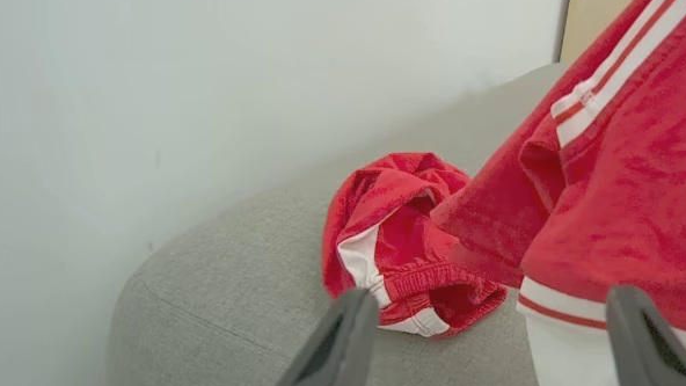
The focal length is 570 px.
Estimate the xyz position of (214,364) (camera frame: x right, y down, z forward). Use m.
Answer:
(-0.093, 0.127, 0.437)

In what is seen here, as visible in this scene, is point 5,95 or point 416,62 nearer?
point 5,95

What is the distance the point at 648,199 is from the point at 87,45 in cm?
53.6

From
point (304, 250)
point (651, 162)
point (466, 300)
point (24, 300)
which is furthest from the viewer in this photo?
point (24, 300)

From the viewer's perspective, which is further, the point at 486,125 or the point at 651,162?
the point at 486,125

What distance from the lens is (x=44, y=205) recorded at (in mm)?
583

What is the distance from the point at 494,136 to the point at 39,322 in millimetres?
517

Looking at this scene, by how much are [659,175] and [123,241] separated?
59.1cm

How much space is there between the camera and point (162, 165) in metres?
0.67

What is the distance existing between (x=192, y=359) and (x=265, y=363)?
65mm

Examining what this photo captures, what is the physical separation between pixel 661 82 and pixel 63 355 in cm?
63.2

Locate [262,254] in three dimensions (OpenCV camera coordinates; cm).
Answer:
(-6.4, 5.1, 48.8)

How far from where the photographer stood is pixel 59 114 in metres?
0.58

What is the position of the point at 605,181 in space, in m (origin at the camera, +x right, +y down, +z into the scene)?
(0.091, -0.005, 0.186)

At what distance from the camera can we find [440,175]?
47.1 centimetres

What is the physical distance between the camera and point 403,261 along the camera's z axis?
0.40 m

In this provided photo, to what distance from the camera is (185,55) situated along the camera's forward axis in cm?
66.3

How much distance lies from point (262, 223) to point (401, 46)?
20.67 inches

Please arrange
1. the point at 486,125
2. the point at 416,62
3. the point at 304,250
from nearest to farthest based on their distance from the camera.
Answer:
the point at 304,250 < the point at 486,125 < the point at 416,62

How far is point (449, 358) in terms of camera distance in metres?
0.37

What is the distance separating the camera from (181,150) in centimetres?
68.7

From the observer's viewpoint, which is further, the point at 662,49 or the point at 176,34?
the point at 176,34

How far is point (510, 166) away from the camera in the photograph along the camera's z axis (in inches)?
9.34
